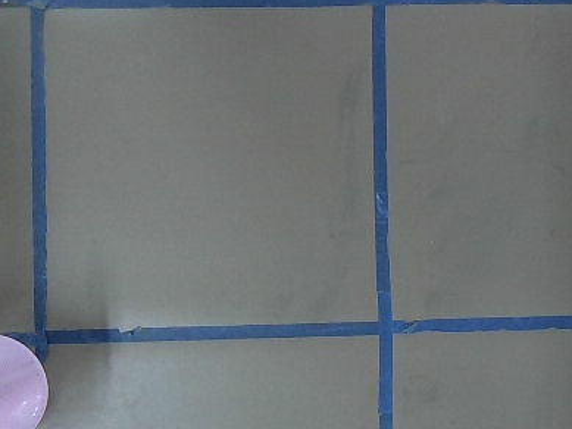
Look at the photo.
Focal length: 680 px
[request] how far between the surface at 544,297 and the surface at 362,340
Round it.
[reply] 0.13 m
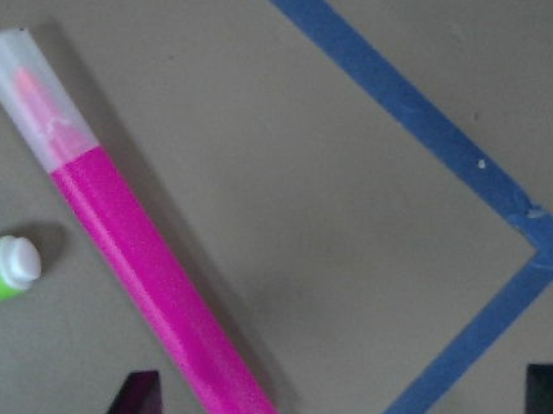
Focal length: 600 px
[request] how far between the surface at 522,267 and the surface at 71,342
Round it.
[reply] 0.13 m
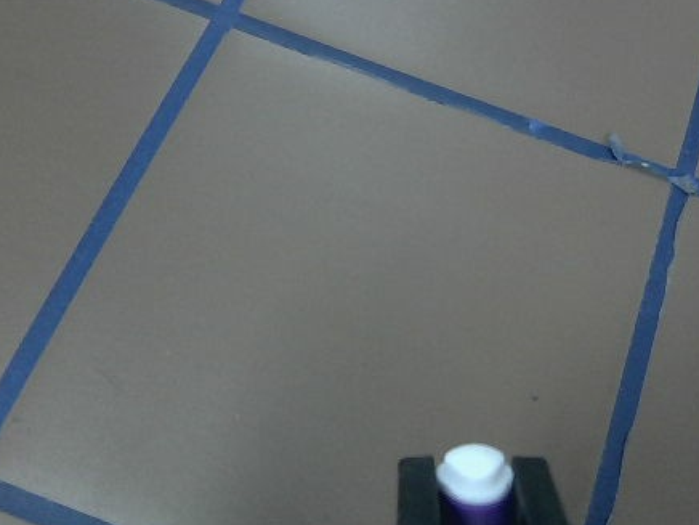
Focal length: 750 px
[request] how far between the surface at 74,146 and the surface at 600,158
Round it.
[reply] 0.25 m
